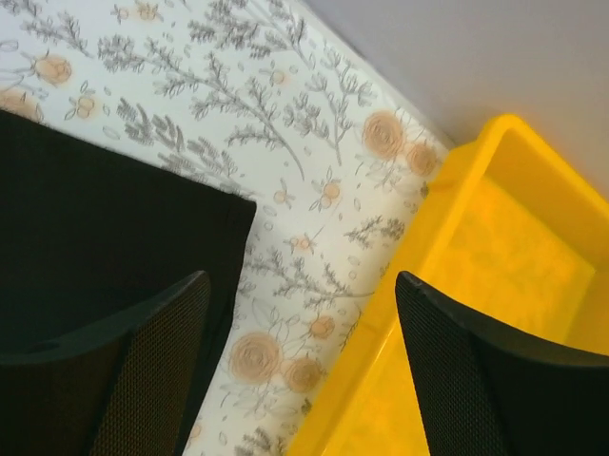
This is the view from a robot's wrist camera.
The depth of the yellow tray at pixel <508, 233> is 34.9 cm.
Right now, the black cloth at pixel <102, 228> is 16.1 cm from the gripper tips.
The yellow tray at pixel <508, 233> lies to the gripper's right.
